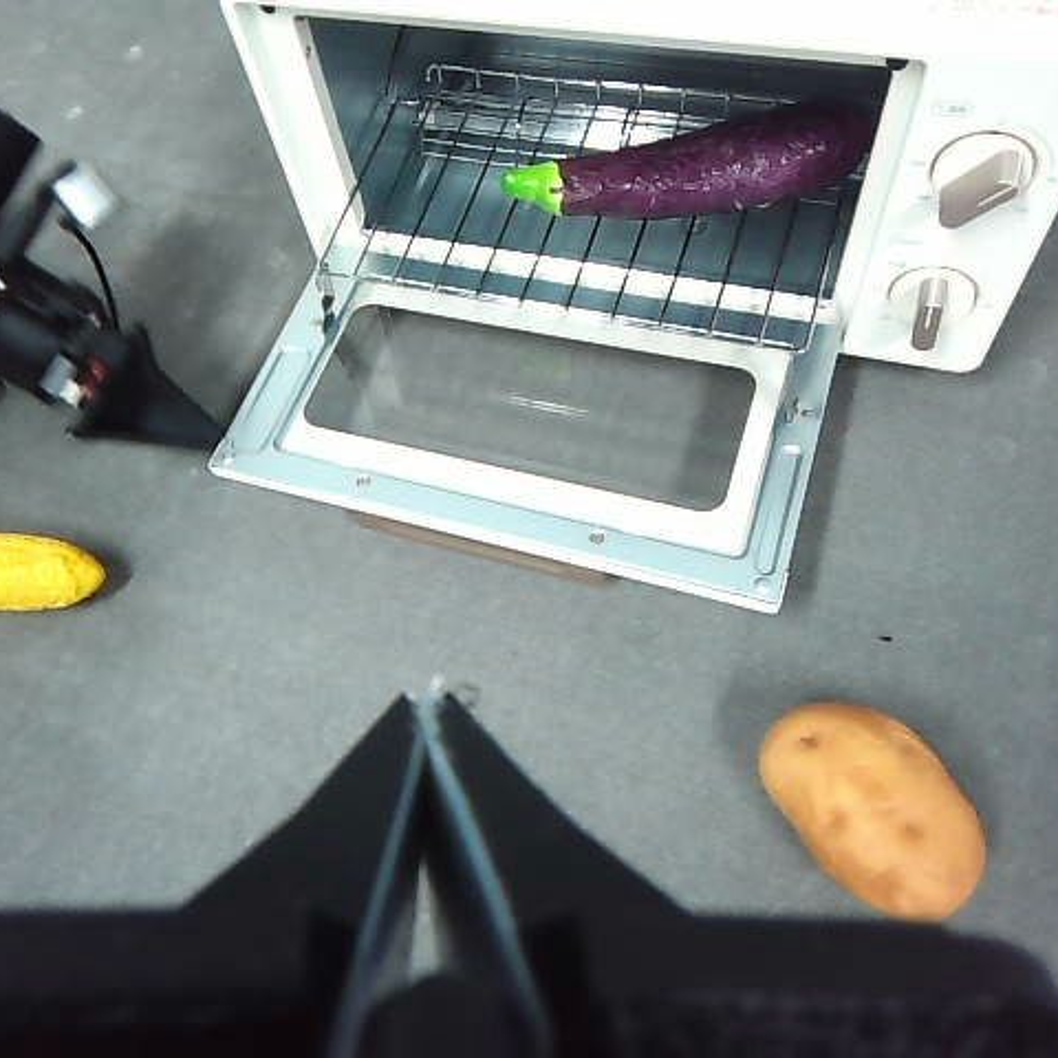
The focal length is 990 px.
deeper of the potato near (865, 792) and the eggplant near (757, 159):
The eggplant
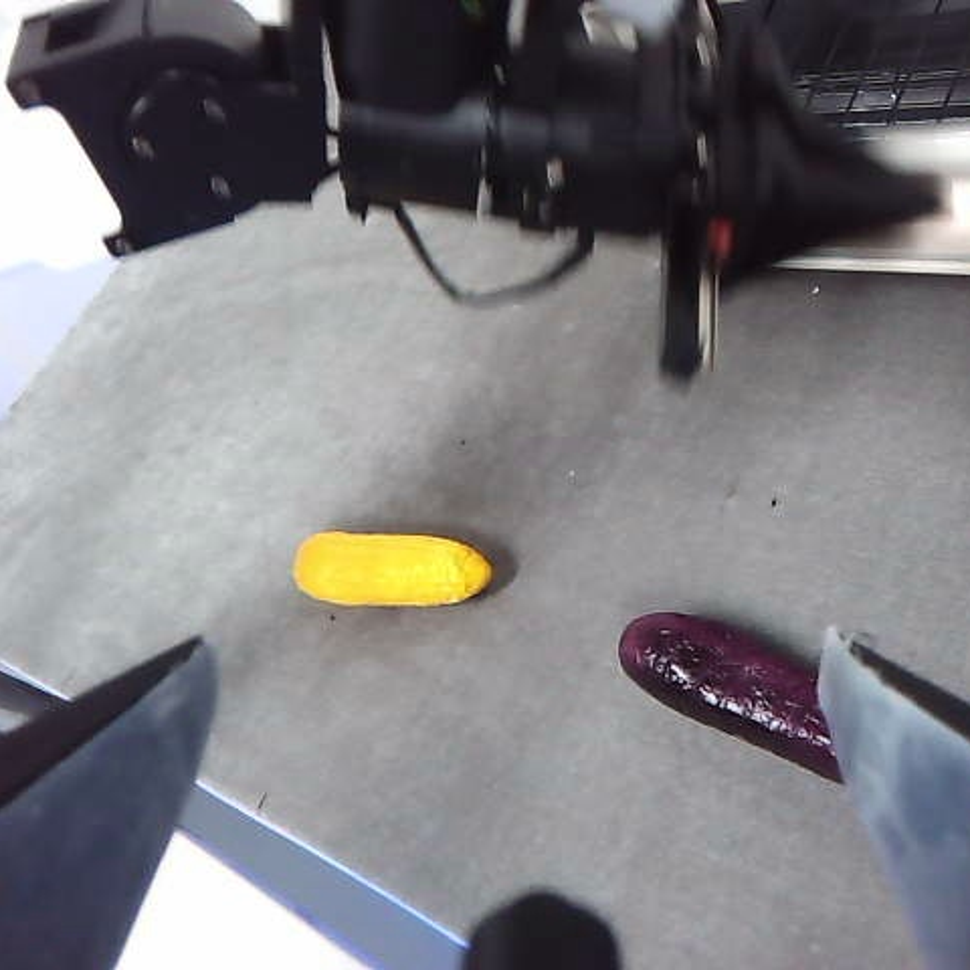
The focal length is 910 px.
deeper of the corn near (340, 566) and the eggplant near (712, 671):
The corn
